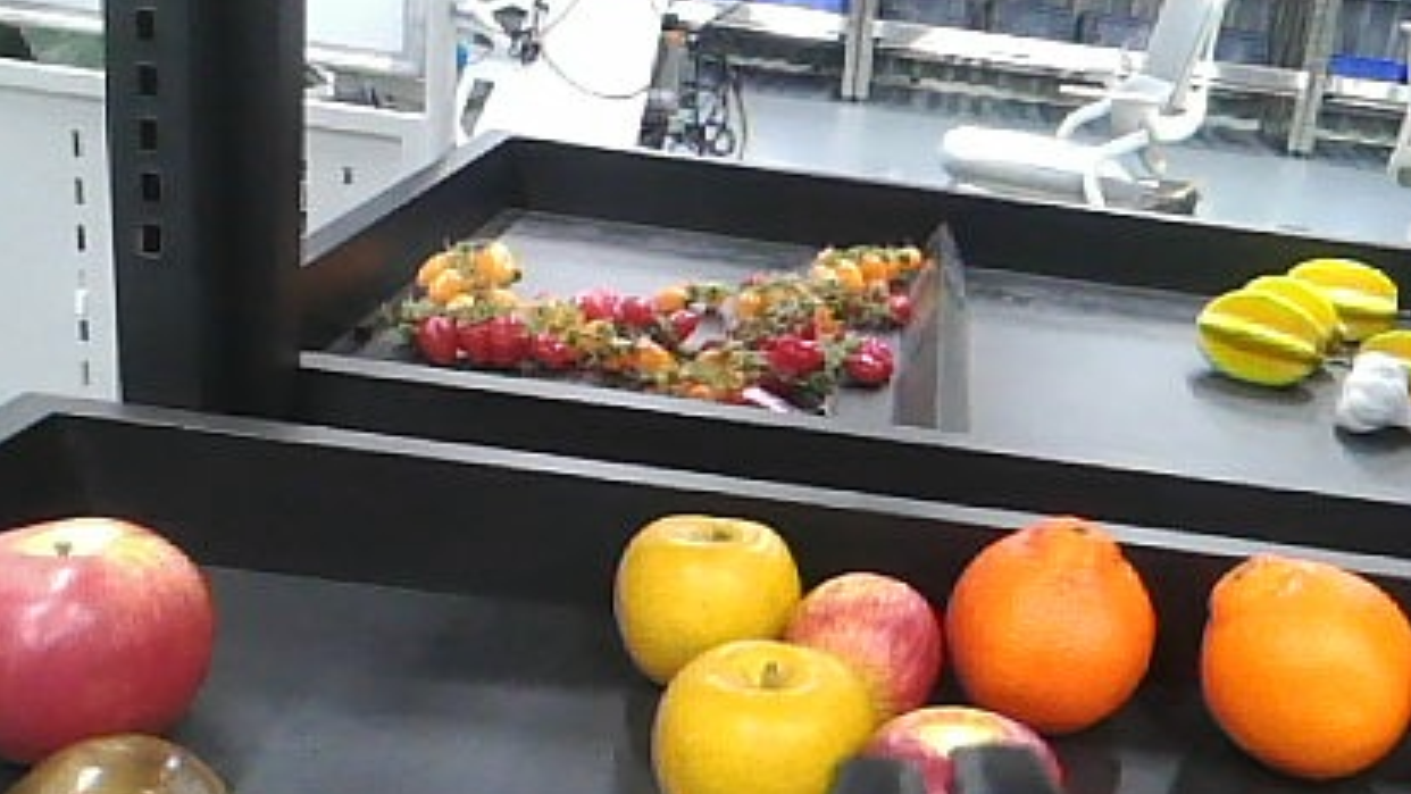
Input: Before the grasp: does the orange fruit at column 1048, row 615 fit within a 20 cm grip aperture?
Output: yes
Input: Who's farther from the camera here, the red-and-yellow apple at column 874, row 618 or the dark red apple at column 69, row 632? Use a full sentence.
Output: Depth comparison of the red-and-yellow apple at column 874, row 618 and the dark red apple at column 69, row 632: the farther is the red-and-yellow apple.
